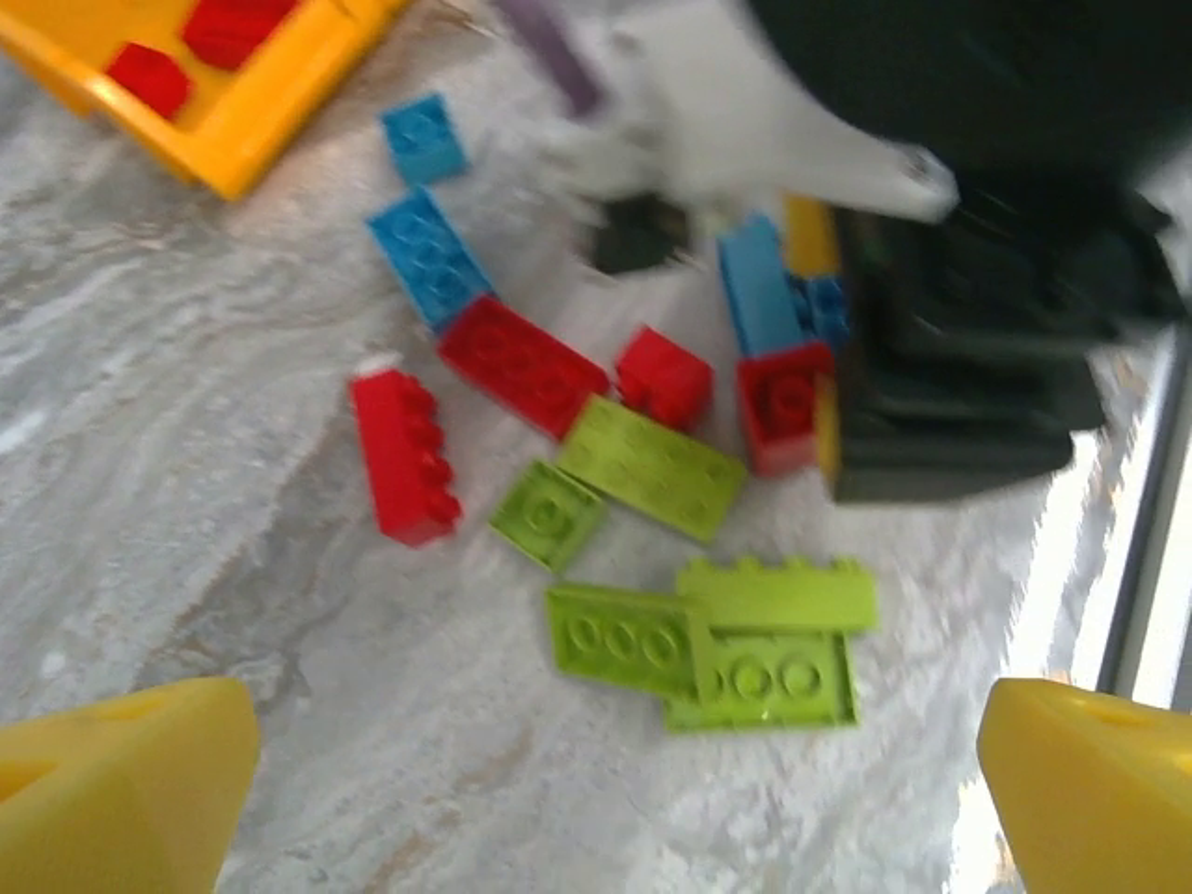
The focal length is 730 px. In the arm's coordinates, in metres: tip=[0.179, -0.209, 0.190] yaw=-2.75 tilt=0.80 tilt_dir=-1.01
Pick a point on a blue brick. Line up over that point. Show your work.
Blue brick: pixel (433, 261)
Going straight down, the gripper lands at: (700, 714)
Error right in the picture ≈ -0.104 m
Error up in the picture ≈ 0.180 m
Picture right, in the arm's axes = (cos(yaw), sin(yaw)) = (cos(-2.75), sin(-2.75)) = (-0.924, -0.382)
Picture up, in the arm's axes = (-sin(yaw), cos(yaw)) = (0.382, -0.924)
Move = error right * picture right + error up * picture up = -0.104 * (-0.924, -0.382) + 0.180 * (0.382, -0.924) = (0.165, -0.127) m
New position = tip + move = (0.179, -0.209) + (0.165, -0.127) = (0.344, -0.336) m
Length of the move = sqrt(0.165^2 + (-0.127)^2) = 0.208 m
Lined up already (within 0.02 m)? 0.208 >= 0.02, so no
